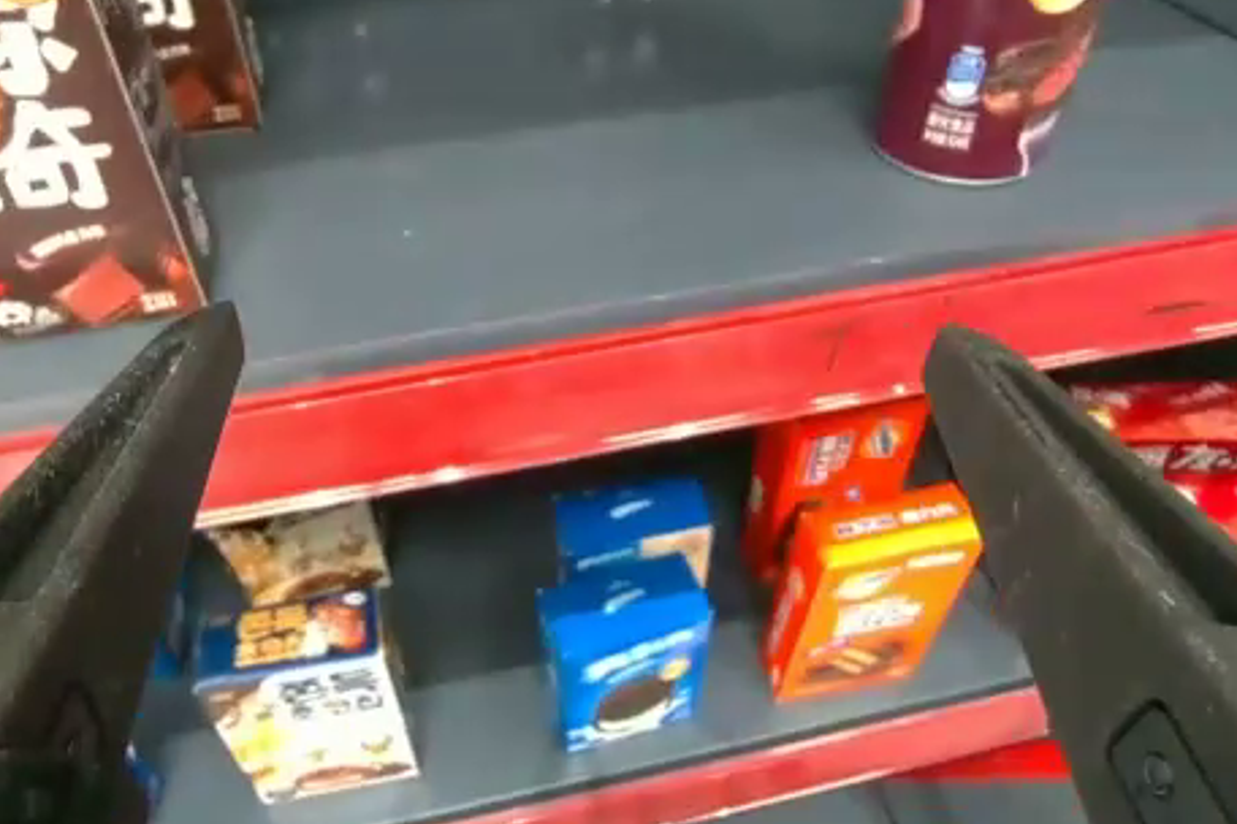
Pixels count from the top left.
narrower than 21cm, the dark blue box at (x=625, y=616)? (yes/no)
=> yes
